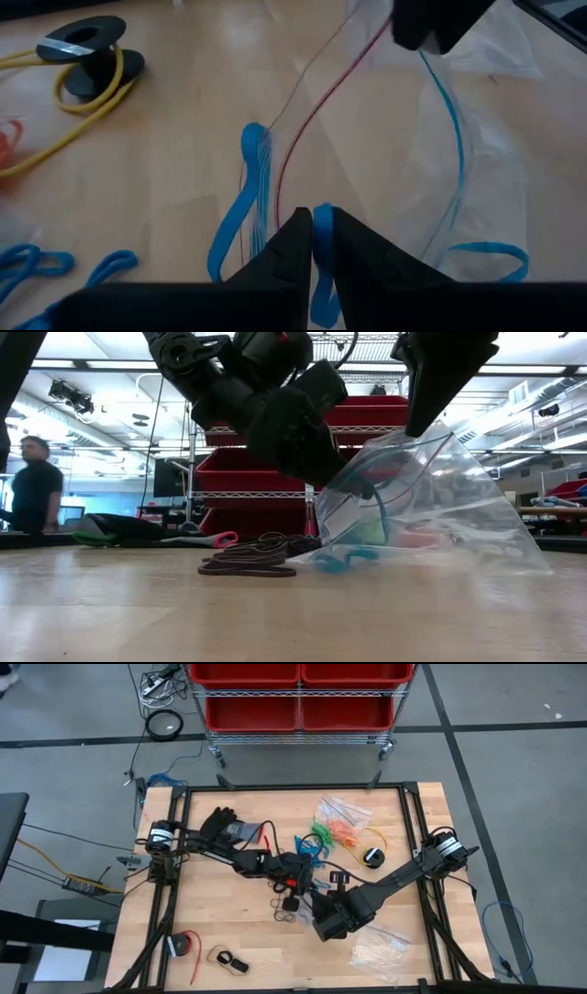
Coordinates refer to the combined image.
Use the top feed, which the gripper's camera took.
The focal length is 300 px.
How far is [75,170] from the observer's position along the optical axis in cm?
20.8

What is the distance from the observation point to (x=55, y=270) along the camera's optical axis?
166mm

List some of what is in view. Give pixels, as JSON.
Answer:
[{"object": "blue band", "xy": [324, 274]}]

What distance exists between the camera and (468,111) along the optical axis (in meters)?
0.225

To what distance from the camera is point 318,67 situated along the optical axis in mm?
261

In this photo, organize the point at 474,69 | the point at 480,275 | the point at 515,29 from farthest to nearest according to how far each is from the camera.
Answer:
the point at 515,29 → the point at 474,69 → the point at 480,275

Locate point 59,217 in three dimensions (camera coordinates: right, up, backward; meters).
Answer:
(-0.152, -0.032, -0.188)

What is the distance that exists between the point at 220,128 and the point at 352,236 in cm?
16.9

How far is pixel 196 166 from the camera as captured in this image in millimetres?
206

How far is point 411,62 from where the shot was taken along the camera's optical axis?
0.259 m

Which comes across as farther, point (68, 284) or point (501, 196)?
point (501, 196)

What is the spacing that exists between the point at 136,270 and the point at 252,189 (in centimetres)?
8.1

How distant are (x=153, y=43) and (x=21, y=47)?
0.449ft

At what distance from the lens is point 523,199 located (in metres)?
0.182

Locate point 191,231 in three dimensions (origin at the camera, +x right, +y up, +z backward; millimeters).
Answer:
(-63, -39, -179)

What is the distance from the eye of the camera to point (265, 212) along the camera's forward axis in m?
0.184

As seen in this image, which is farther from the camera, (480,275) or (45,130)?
(45,130)

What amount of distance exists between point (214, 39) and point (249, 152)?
15.0 centimetres
